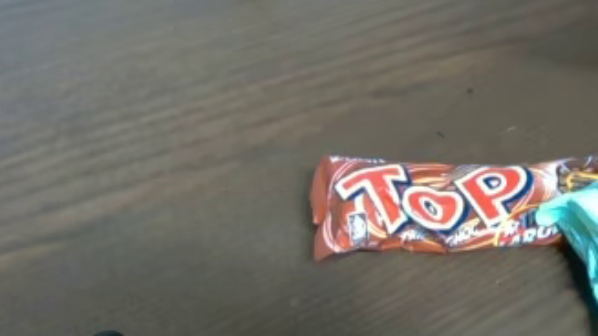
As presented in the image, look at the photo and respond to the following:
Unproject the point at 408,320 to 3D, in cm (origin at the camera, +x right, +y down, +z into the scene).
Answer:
(4.5, 6.2, 23.9)

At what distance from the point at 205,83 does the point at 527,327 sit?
0.220 metres

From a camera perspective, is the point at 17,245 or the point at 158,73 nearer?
the point at 17,245

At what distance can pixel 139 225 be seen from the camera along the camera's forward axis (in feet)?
0.950

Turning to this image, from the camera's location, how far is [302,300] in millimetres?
252

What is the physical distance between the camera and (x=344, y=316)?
0.245 meters

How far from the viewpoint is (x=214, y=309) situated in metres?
0.255

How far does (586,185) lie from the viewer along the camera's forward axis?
0.803ft

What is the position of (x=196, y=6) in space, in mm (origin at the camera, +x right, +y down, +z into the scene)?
(-64, -106, 405)

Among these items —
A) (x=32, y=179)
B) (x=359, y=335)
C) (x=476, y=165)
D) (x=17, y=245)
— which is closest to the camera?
(x=359, y=335)

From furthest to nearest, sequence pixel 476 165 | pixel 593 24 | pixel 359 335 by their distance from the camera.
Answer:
1. pixel 593 24
2. pixel 476 165
3. pixel 359 335

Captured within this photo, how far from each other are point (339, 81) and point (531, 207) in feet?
0.458

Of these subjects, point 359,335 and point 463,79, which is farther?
point 463,79

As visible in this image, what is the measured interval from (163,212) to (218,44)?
0.415ft

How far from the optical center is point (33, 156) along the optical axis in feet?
1.075

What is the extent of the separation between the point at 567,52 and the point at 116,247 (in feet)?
0.884

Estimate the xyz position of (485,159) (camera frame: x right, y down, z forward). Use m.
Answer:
(0.094, -0.004, 0.290)

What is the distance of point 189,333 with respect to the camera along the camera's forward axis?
25.0 cm

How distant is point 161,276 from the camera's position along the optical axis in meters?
0.270

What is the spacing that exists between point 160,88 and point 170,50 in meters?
0.035

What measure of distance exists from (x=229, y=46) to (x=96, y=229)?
14.0 centimetres

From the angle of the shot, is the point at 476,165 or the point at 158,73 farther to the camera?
the point at 158,73

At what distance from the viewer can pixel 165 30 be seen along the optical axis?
1.277 ft
